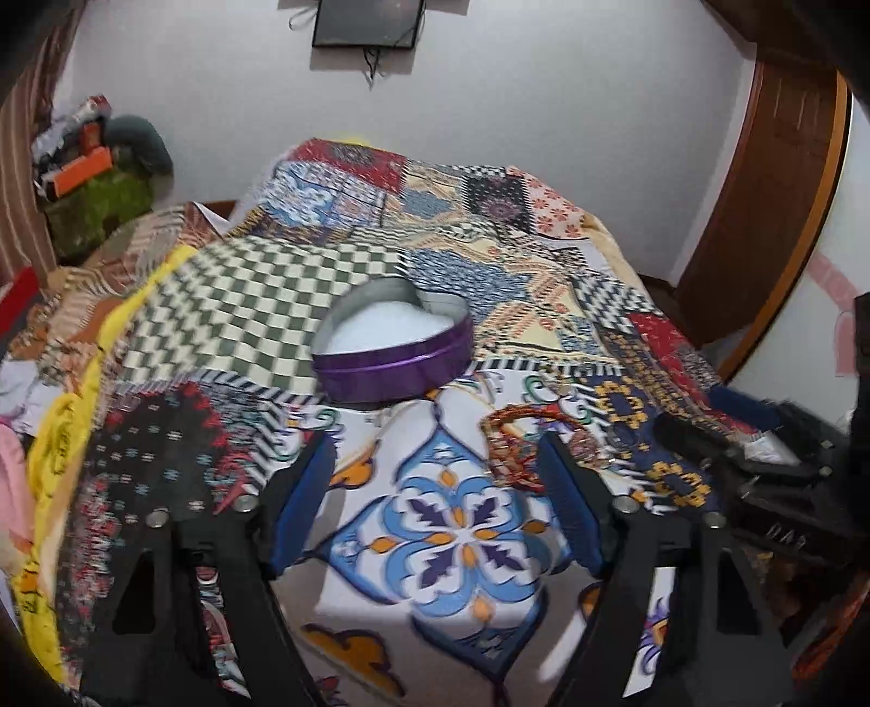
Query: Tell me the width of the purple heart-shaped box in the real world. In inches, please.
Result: 3.7 in.
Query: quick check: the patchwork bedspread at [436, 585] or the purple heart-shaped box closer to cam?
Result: The patchwork bedspread.
